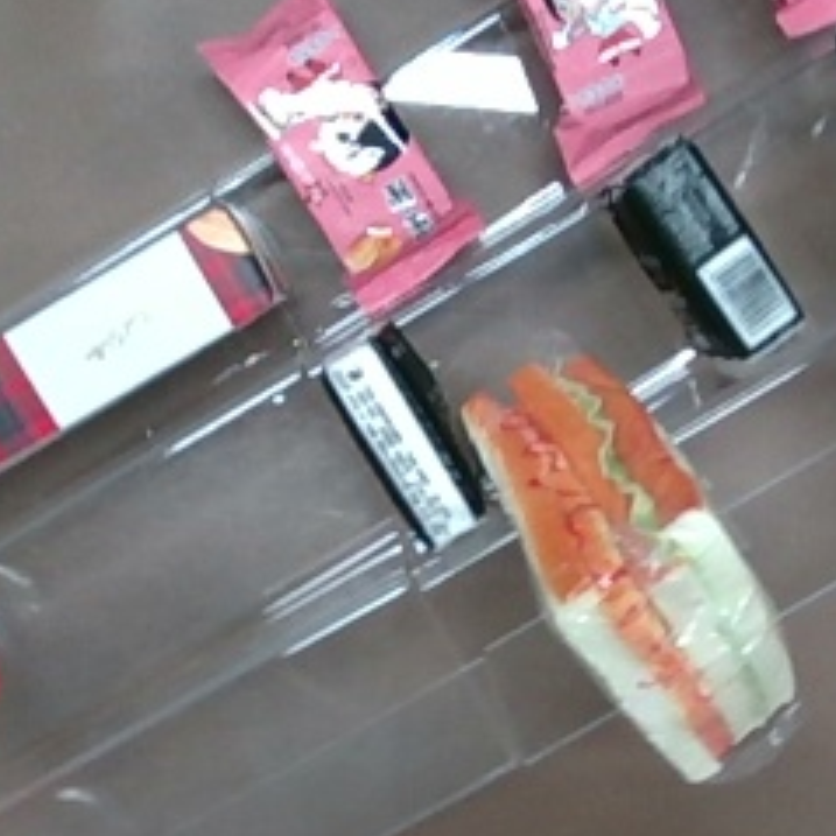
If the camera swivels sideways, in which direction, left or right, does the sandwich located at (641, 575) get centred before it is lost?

Right

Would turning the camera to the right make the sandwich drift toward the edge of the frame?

No

